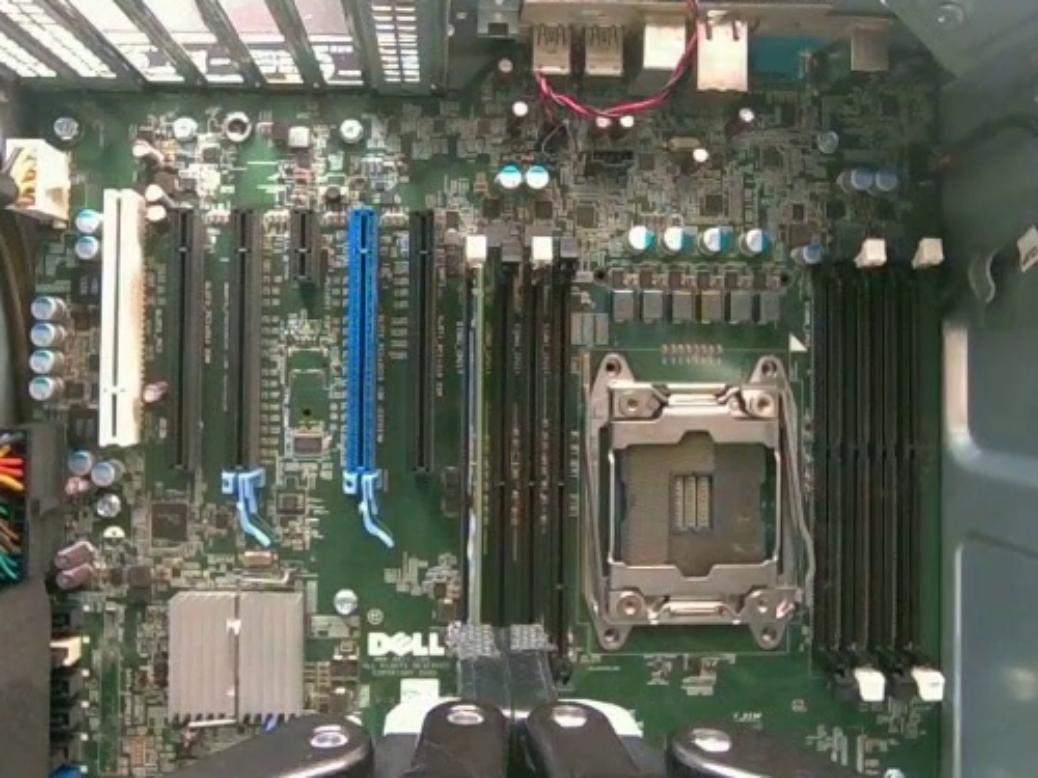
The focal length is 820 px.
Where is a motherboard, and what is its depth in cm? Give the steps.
Pixel: (403, 372)
Edges: (69, 430), (937, 427)
Size in the image = sqrt((937 - 69)^2 + (430 - 427)^2) = 868 px
Real size ≈ 31.1 cm
Distance = focal length * real size / size in the image = 820 * 31.1 / 868 = 29.4 cm
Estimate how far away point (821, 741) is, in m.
0.294
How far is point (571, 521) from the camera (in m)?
0.291
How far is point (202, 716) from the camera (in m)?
0.280
